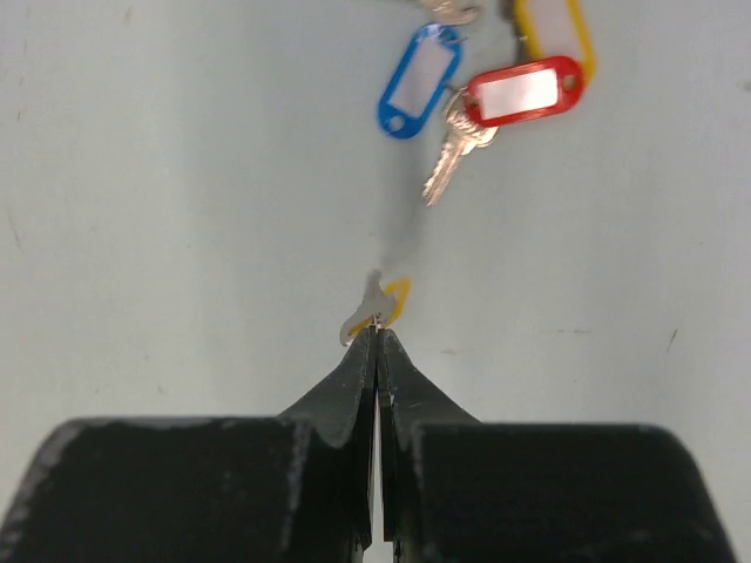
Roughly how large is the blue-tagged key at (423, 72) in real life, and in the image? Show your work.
Physical size ≈ 5.0 cm
Edge pixels: (390, 135), (448, 25)
Apparent size = √((448 − 390)² + (135 − 25)²) = 124 px
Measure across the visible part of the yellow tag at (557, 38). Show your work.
Physical size ≈ 2.5 cm
Edge pixels: (526, 49), (587, 29)
Apparent size = √((587 − 526)² + (49 − 29)²) = 64 px
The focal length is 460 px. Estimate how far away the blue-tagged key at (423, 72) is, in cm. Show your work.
Distance from the camera = focal length × physical size ÷ apparent size = 460 × 5.0 ÷ 124 = 18.5 cm
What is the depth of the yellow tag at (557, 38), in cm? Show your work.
Distance from the camera = focal length × physical size ÷ apparent size = 460 × 2.5 ÷ 64 = 18.0 cm
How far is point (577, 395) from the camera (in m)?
0.24
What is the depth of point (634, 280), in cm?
21.5
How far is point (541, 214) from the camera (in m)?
0.21
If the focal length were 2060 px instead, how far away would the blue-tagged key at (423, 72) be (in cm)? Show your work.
Distance from the camera = focal length × physical size ÷ apparent size = 2060 × 5.0 ÷ 124 = 83.1 cm
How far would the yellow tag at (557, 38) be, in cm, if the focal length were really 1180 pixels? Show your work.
Distance from the camera = focal length × physical size ÷ apparent size = 1180 × 2.5 ÷ 64 = 46.1 cm
